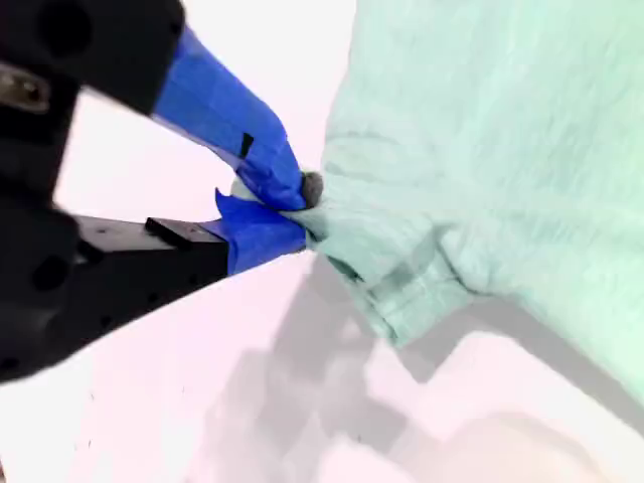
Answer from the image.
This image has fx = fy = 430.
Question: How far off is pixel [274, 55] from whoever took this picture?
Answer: 258 millimeters

